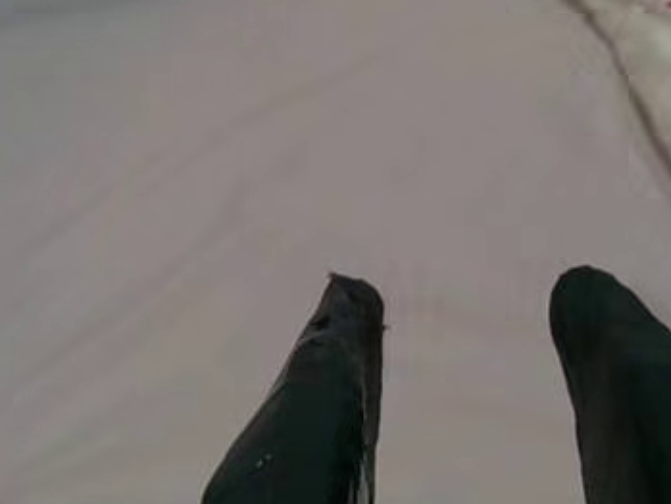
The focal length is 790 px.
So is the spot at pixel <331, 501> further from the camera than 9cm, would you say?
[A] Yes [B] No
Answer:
B
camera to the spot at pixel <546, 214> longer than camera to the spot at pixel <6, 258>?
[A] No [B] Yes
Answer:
A
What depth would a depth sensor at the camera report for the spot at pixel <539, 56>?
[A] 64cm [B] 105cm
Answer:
A
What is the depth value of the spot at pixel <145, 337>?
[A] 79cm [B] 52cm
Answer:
B
